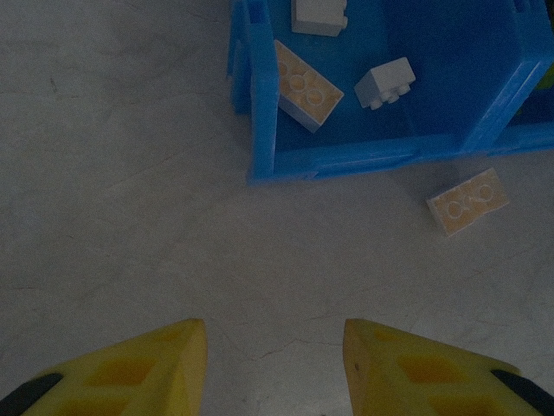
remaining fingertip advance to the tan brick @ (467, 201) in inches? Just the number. 6.8
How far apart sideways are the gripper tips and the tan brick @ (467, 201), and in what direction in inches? right: 6.0
